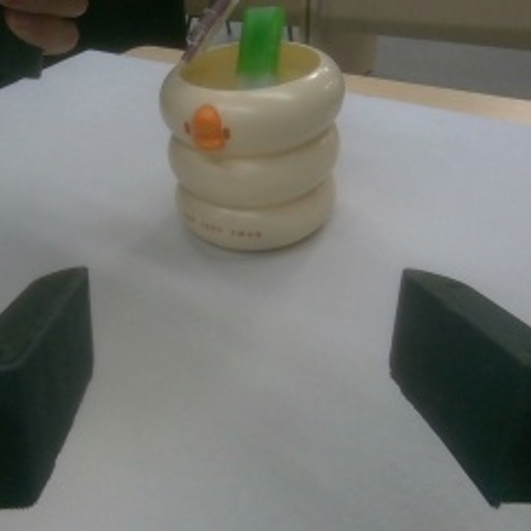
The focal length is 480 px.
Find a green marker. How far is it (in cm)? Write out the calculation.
Pixel: (262, 25)
Edge pixels: (239, 44), (279, 50)
Span in pixels = √((279 − 239)² + (50 − 44)²) = 40 px
True span ≈ 2.3 cm
Depth = focal length × true span ÷ span in pixels = 480 × 2.3 ÷ 40 = 27.6 cm
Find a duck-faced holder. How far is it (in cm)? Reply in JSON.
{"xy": [255, 138], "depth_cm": 24.0}
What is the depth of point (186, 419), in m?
0.215
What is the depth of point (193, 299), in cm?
27.1
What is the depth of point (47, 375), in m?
0.076
